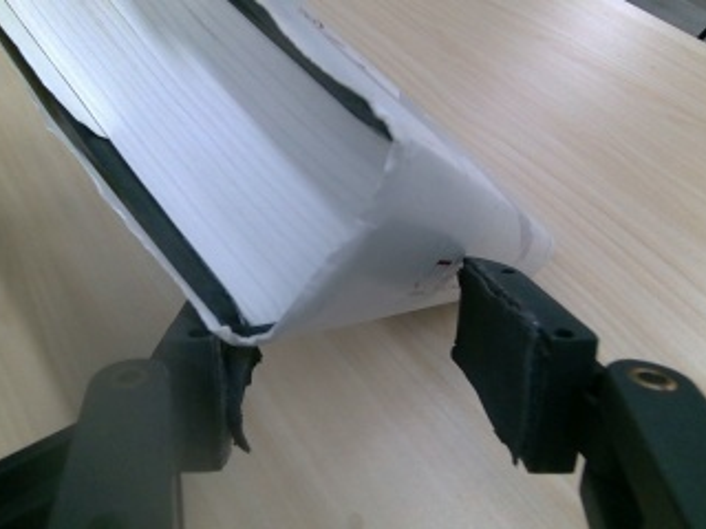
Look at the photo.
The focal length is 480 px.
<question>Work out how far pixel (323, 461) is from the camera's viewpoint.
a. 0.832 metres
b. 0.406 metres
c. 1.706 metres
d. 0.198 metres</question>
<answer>d</answer>
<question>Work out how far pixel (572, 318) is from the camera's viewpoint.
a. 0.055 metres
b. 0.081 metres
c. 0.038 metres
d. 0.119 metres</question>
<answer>b</answer>
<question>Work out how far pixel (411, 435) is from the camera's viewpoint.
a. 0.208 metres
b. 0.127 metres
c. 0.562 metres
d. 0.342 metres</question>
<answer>a</answer>
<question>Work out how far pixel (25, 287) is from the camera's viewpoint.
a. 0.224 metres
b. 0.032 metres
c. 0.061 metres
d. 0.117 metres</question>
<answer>a</answer>
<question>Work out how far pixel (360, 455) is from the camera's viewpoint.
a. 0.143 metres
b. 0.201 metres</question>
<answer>b</answer>
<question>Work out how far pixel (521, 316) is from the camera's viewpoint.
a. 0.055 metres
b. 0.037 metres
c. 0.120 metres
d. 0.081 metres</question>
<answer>d</answer>
